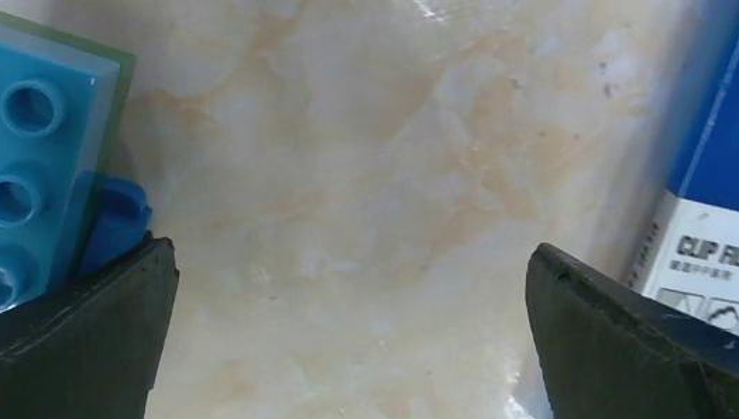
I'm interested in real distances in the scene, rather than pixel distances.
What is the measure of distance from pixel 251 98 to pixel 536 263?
0.270 ft

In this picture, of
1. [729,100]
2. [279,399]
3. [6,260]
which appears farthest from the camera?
[279,399]

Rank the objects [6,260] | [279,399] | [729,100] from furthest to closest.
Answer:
1. [279,399]
2. [729,100]
3. [6,260]

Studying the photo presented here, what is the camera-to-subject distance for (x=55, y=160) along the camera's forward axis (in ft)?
0.325

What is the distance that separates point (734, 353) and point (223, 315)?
131 mm

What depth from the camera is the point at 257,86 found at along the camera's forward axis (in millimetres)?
157

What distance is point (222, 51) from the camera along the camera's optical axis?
153 mm

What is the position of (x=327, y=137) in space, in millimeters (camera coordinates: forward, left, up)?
(165, 11, 20)

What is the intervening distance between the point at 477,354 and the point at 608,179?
0.068 m

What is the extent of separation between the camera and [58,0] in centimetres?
14.2

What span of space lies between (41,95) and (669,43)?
0.533ft

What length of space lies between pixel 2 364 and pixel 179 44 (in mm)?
96

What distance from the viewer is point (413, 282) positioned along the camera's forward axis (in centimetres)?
18.5

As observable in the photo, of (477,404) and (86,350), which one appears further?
(477,404)

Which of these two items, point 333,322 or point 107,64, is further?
point 333,322

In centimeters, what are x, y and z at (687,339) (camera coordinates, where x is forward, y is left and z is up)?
(9.0, -4.6, -1.9)

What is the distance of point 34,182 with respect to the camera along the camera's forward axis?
9.7 cm

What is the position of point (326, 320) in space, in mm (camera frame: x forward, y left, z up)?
(184, 13, -33)

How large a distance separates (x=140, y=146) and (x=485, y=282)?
10.9 centimetres

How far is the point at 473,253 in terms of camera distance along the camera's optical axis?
7.31 inches

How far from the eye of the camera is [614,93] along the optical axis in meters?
0.177

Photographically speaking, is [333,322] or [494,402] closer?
[333,322]

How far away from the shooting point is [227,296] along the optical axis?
6.92 inches
